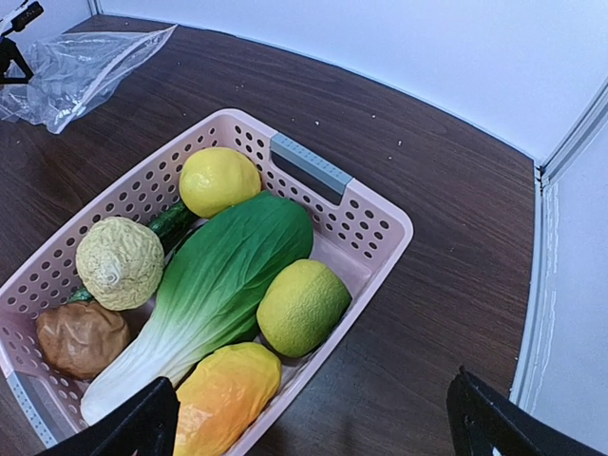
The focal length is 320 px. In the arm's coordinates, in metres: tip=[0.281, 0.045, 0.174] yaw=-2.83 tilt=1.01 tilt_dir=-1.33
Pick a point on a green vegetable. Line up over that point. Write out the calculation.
Green vegetable: pixel (218, 277)
Going straight down, the gripper lands at: (290, 410)
Error right in the picture ≈ -0.054 m
Error up in the picture ≈ 0.087 m
Picture right, in the arm's axes = (cos(yaw), sin(yaw)) = (cos(-2.83), sin(-2.83)) = (-0.952, -0.307)
Picture up, in the arm's axes = (-sin(yaw), cos(yaw)) = (0.307, -0.952)
Move = error right × picture right + error up × picture up = -0.054 × (-0.952, -0.307) + 0.087 × (0.307, -0.952) = (0.078, -0.066) m
New position = tip + move = (0.281, 0.045) + (0.078, -0.066) = (0.359, -0.021) m
Length of the move = √(0.078² + (-0.066)²) = 0.102 m
Already lined up (within 0.02 m)? 0.102 ≥ 0.02, so no
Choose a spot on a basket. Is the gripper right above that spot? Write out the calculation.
Basket: pixel (364, 233)
Going straight down, the gripper lands at: (290, 410)
Error right in the picture ≈ 0.059 m
Error up in the picture ≈ 0.140 m
Picture right, in the arm's axes = (cos(yaw), sin(yaw)) = (cos(-2.83), sin(-2.83)) = (-0.952, -0.307)
Picture up, in the arm's axes = (-sin(yaw), cos(yaw)) = (0.307, -0.952)
Move = error right × picture right + error up × picture up = 0.059 × (-0.952, -0.307) + 0.140 × (0.307, -0.952) = (-0.013, -0.151) m
New position = tip + move = (0.281, 0.045) + (-0.013, -0.151) = (0.268, -0.106) m
Length of the move = √((-0.013)² + (-0.151)²) = 0.152 m
Lined up (within 0.02 m)? 0.152 ≥ 0.02, so no
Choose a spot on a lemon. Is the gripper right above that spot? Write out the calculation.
Lemon: pixel (218, 180)
Going straight down, the gripper lands at: (290, 410)
Error right in the picture ≈ -0.065 m
Error up in the picture ≈ 0.170 m
Picture right, in the arm's axes = (cos(yaw), sin(yaw)) = (cos(-2.83), sin(-2.83)) = (-0.952, -0.307)
Picture up, in the arm's axes = (-sin(yaw), cos(yaw)) = (0.307, -0.952)
Move = error right × picture right + error up × picture up = -0.065 × (-0.952, -0.307) + 0.170 × (0.307, -0.952) = (0.114, -0.142) m
New position = tip + move = (0.281, 0.045) + (0.114, -0.142) = (0.395, -0.097) m
Length of the move = √(0.114² + (-0.142)²) = 0.182 m
Lined up (within 0.02 m)? 0.182 ≥ 0.02, so no
